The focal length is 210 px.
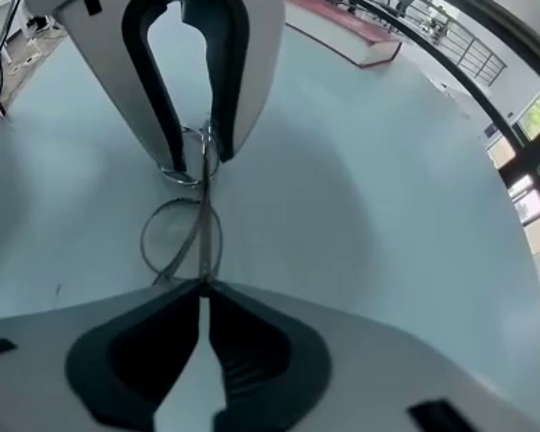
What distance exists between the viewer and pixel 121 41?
5.3cm

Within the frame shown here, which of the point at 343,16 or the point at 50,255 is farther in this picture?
the point at 343,16

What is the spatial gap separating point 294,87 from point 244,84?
19.7cm

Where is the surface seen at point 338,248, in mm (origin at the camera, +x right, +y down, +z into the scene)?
(56, 27, 177)

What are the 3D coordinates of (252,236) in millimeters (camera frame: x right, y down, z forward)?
(-13, 15, 160)

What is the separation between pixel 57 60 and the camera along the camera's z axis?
168mm

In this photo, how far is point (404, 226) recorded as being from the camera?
8.18 inches

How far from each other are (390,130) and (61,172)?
387mm

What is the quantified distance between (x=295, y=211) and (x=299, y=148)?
70 mm

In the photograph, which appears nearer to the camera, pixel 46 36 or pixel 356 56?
pixel 356 56

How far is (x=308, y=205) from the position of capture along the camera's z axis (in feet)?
0.608

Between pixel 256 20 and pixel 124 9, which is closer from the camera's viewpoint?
pixel 124 9

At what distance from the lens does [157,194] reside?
0.148 metres

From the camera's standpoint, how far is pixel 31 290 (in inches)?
3.55

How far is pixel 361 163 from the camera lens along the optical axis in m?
0.224

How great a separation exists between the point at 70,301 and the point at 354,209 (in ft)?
0.788

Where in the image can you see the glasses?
(183, 237)

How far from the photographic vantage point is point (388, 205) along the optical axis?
0.212 m
